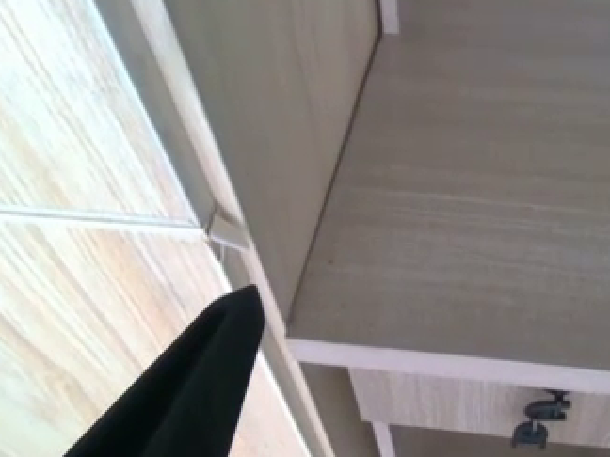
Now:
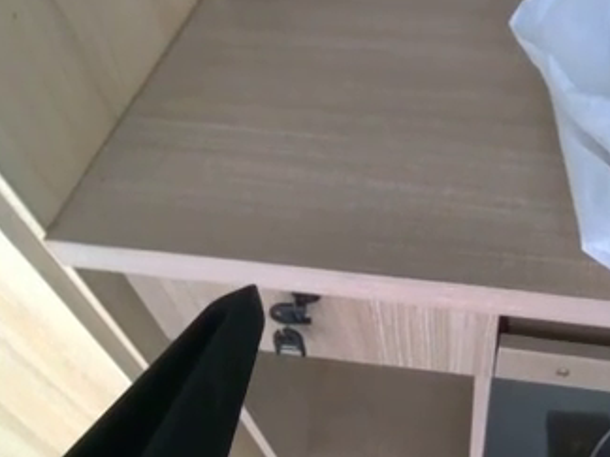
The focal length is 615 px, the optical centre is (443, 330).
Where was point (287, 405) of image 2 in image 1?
out of view
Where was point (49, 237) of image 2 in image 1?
[291, 335]
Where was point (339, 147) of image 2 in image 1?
[583, 222]
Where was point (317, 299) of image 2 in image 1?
[566, 395]
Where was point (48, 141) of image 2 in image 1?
[291, 228]
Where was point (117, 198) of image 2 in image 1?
[356, 286]
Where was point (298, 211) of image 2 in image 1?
[563, 301]
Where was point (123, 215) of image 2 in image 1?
[369, 307]
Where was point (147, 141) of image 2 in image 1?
[368, 216]
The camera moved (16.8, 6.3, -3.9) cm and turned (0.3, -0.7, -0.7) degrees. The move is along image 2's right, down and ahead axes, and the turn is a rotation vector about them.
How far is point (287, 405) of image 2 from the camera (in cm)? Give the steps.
Match in image 1: out of view, so can't triangulate
Depth by eye ~ 76.7 cm
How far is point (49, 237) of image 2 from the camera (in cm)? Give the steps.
Match in image 1: (291, 335)
Lens distortion: small
Corrected for the turn = (291, 335) rotated by (-0.3, 0.7, 0.7) degrees = (299, 336)
Parallax in x = 299 - 49 = 250 px
Pixels from centre = 299 - 443 = -144 px
Depth = (focal length * move right - pixels from centre * move ahead) / parallax = (615 * 16.8 - (-144) * (-3.9)) / 250 = (10332 - 561.6) / 250 = 9770.4 / 250 = 39.1 cm
